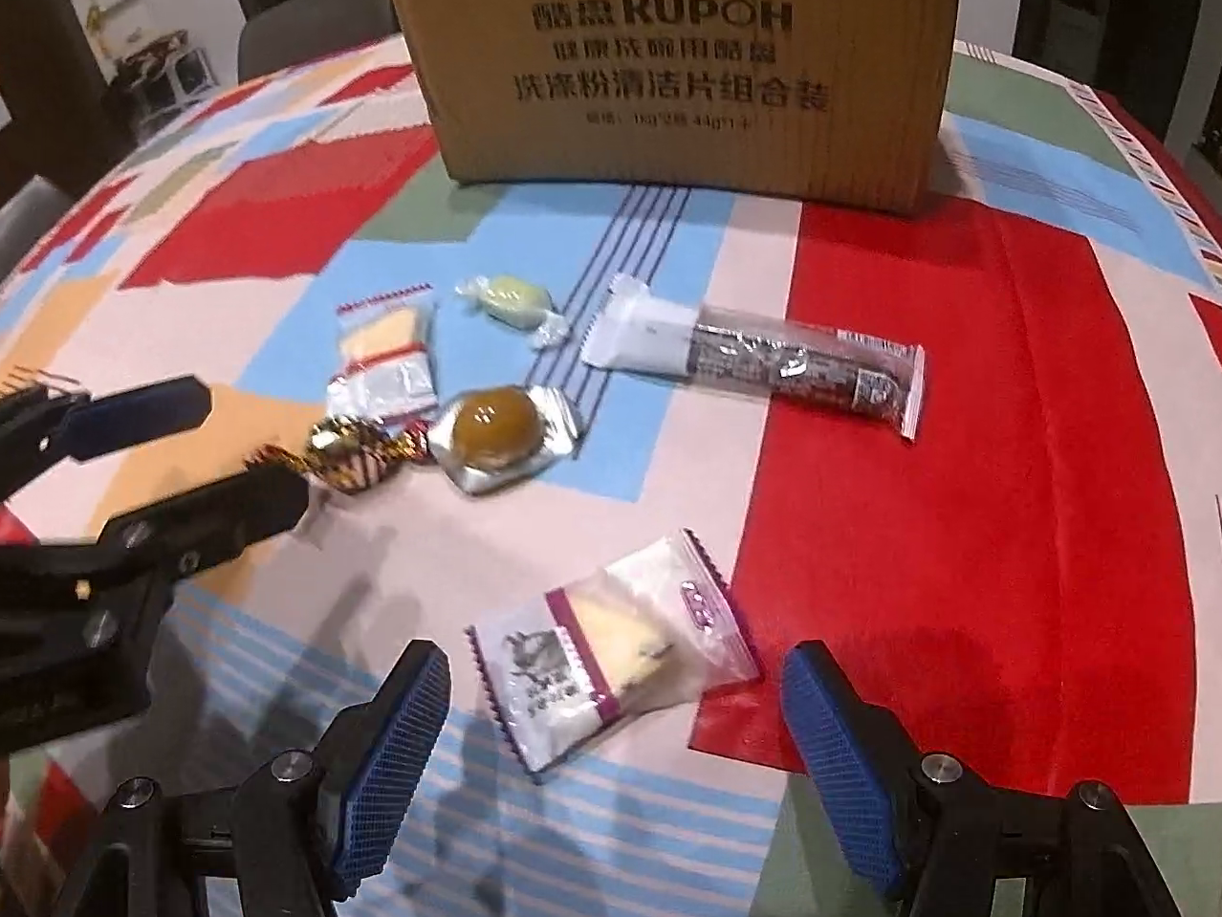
[request] Comparing the white packet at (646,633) with the round snack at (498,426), which is smaller in real life?
[reply] The round snack
[request] in the frame, does the box at (748,29) sit left or right of the round snack?
[reply] Right
[request] Which vertical direction in the frame gets the box at (748,29) over to the round snack?
[reply] Down
[request] Starting at the round snack in the picture, would you move down or up to reach the white packet?
[reply] Down
